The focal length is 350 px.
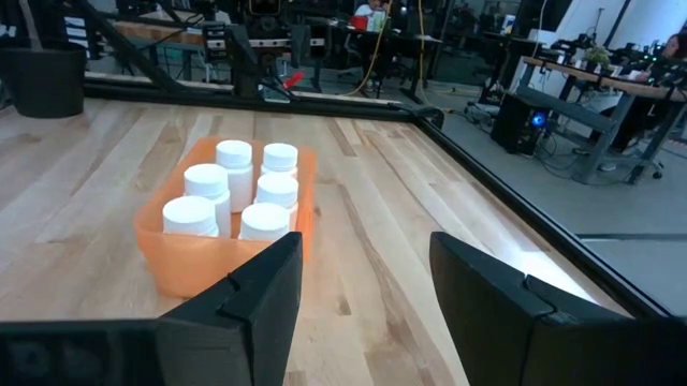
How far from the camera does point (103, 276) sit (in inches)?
10.95

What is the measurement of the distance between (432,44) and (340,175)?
361.2 cm

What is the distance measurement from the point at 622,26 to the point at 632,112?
1.190m

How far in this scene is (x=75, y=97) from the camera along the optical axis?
54.2cm

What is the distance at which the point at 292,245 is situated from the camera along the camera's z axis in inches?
3.65

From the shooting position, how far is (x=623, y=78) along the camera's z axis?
242.8cm

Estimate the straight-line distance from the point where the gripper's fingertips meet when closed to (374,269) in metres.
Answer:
0.233

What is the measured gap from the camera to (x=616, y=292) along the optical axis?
13.67 inches

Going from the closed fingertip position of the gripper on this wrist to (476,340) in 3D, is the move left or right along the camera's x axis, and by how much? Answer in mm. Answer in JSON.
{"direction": "right", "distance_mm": 21}

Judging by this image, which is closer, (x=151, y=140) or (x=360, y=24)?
(x=151, y=140)

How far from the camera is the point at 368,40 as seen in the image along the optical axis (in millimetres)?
3484

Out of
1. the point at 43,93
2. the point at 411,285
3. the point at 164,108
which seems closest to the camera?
the point at 411,285

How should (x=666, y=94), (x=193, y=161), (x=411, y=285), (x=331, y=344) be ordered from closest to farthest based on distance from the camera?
(x=331, y=344)
(x=411, y=285)
(x=193, y=161)
(x=666, y=94)

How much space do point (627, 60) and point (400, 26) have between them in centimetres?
191.1

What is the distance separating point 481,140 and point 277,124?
2896 millimetres

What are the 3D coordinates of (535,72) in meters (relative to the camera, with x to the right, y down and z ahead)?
(1.881, -1.175, 3.342)

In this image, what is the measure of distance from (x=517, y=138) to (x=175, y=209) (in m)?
3.189

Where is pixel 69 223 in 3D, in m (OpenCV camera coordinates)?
(-0.257, 0.028, 0.326)

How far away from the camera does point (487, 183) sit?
53.7 cm

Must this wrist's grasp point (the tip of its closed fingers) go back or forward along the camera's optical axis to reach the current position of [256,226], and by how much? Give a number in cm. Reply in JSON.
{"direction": "forward", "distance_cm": 13.5}

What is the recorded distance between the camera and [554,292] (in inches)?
2.70

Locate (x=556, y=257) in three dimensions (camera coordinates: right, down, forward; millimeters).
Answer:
(249, 74, 398)

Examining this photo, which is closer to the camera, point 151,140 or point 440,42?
point 151,140

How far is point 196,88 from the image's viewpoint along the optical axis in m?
0.704

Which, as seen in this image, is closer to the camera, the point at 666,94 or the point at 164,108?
the point at 164,108

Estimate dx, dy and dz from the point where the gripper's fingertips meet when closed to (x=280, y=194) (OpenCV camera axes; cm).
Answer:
(-5.9, -1.8, 16.9)

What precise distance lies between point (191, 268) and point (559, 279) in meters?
0.359
